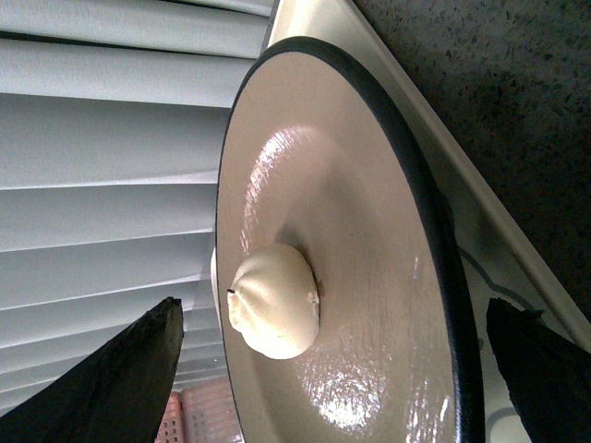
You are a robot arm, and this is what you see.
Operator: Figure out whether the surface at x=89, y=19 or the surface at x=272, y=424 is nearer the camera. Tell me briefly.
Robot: Closer: the surface at x=272, y=424
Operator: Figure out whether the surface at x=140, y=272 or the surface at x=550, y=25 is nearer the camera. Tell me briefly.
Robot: Closer: the surface at x=550, y=25
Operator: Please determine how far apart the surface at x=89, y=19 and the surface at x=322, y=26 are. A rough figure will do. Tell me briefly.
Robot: Somewhere around 18 centimeters.
